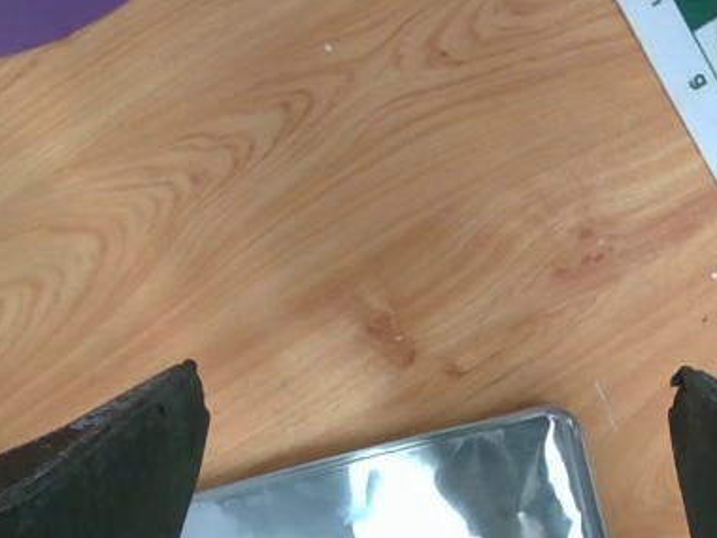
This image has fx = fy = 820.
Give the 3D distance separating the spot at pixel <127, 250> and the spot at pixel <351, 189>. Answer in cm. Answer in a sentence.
Going straight from the spot at pixel <127, 250> to the spot at pixel <351, 189> covers 9.3 cm.
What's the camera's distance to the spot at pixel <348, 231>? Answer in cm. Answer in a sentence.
The spot at pixel <348, 231> has a depth from the camera of 33.5 cm.
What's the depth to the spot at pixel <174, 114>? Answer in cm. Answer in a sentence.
From the viewpoint of this photo, the spot at pixel <174, 114> is 33.4 cm away.
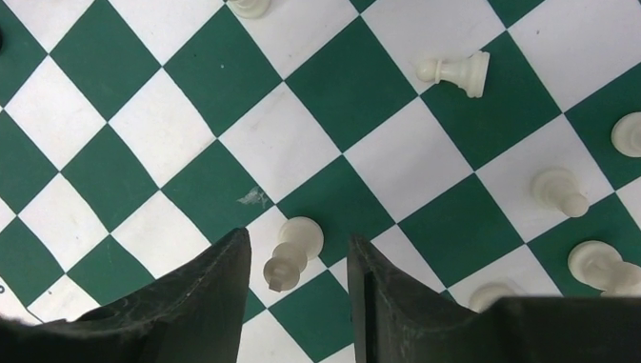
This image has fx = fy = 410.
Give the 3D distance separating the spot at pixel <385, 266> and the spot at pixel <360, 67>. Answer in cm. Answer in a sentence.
Going straight from the spot at pixel <385, 266> to the spot at pixel <360, 67> covers 8.3 cm.
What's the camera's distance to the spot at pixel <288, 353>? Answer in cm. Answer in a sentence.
The spot at pixel <288, 353> has a depth from the camera of 19.7 cm.
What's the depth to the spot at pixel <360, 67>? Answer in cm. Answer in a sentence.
From the viewpoint of this photo, the spot at pixel <360, 67> is 15.6 cm away.
